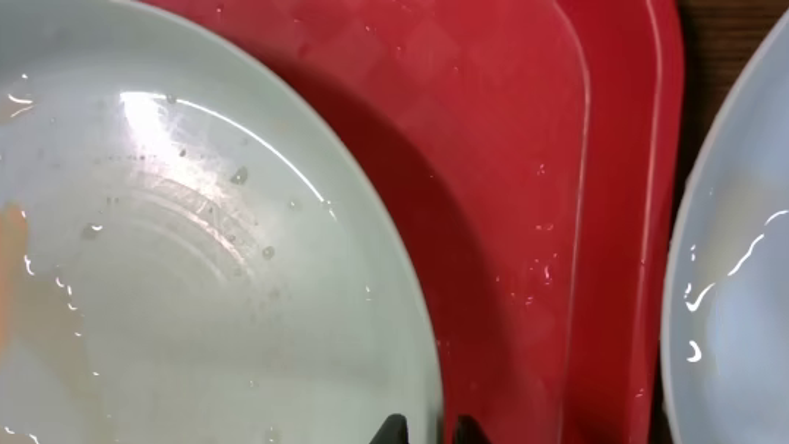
Query: Does a forward move of 2 cm take the gripper's fingertips past the red tray at pixel (498, 103)? Reply YES or NO.
Result: NO
Query: with the glossy round plate at pixel (218, 353) stationary, does the gripper need to move left to line up with it? Reply YES or NO.
Result: YES
Query: Answer right or left: where is the glossy round plate at pixel (218, 353) relative to the red tray at pixel (498, 103) in the photo?
Result: left
Query: So the gripper's too close to the red tray at pixel (498, 103) — which way should it move in the image, up or down?
Result: down
Query: Does forward motion of 1.3 cm put the gripper's fingertips on the far side of the point level with the glossy round plate at pixel (218, 353)? Reply YES or NO.
Result: NO
